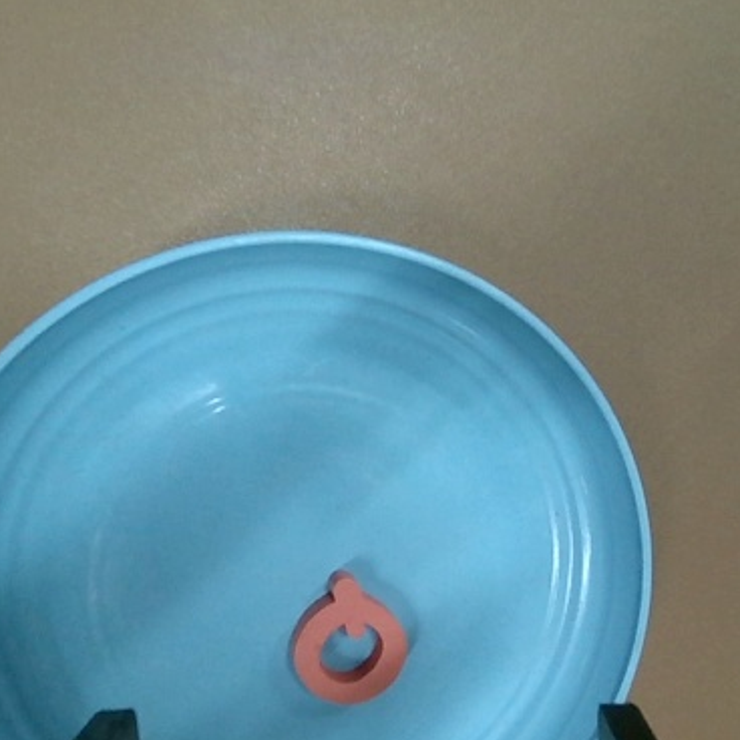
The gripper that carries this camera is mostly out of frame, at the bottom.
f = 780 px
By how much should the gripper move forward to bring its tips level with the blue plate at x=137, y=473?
5.3 cm

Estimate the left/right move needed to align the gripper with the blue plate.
6.6 cm left

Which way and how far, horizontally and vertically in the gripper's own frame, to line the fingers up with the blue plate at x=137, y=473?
6.6 cm left; 4.3 cm up

